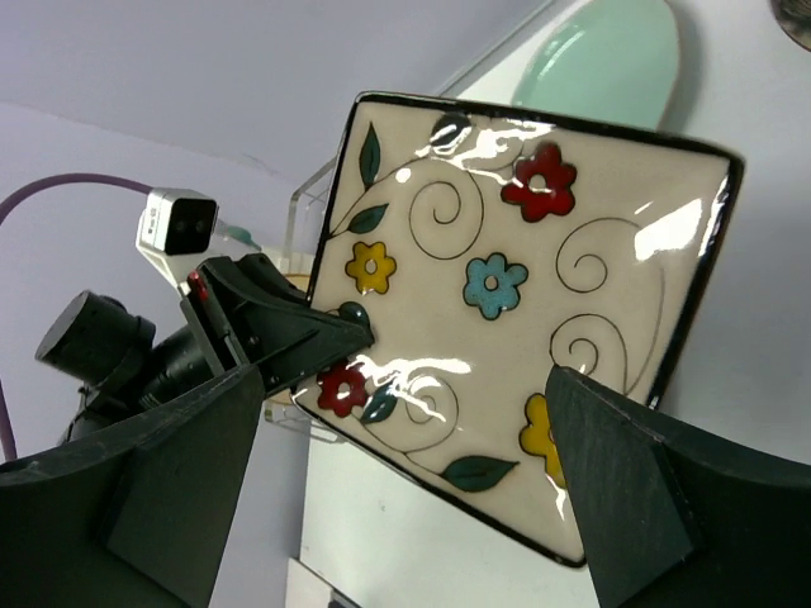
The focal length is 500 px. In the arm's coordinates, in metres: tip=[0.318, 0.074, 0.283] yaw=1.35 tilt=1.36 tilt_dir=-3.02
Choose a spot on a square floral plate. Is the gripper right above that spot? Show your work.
Square floral plate: at (508, 243)
Going straight down, the gripper lands: right of the image
Offset right in the image ≈ -0.038 m
Offset up in the image ≈ 0.078 m
Image right, in the arm's axes = (cos(yaw), sin(yaw)) = (cos(1.35), sin(1.35)) = (0.219, 0.976)
Image up, in the arm's axes = (-sin(yaw), cos(yaw)) = (-0.976, 0.219)
Move = offset right × image right + offset up × image up = -0.038 × (0.219, 0.976) + 0.078 × (-0.976, 0.219) = (-0.084, -0.020) m
Target = tip + move = (0.318, 0.074) + (-0.084, -0.020) = (0.234, 0.054) m
Length of the move = √((-0.084)² + (-0.020)²) = 0.086 m
Lined up (within 0.02 m)? 0.086 ≥ 0.02, so no
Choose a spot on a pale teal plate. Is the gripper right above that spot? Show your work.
Pale teal plate: at (606, 69)
Going straight down, the gripper lands: right of the image
Offset right in the image ≈ -0.083 m
Offset up in the image ≈ 0.316 m
Image right, in the arm's axes = (cos(yaw), sin(yaw)) = (cos(1.35), sin(1.35)) = (0.219, 0.976)
Image up, in the arm's axes = (-sin(yaw), cos(yaw)) = (-0.976, 0.219)
Move = offset right × image right + offset up × image up = -0.083 × (0.219, 0.976) + 0.316 × (-0.976, 0.219) = (-0.327, -0.012) m
Target = tip + move = (0.318, 0.074) + (-0.327, -0.012) = (-0.009, 0.062) m
Length of the move = √((-0.327)² + (-0.012)²) = 0.327 m
Lined up (within 0.02 m)? 0.327 ≥ 0.02, so no
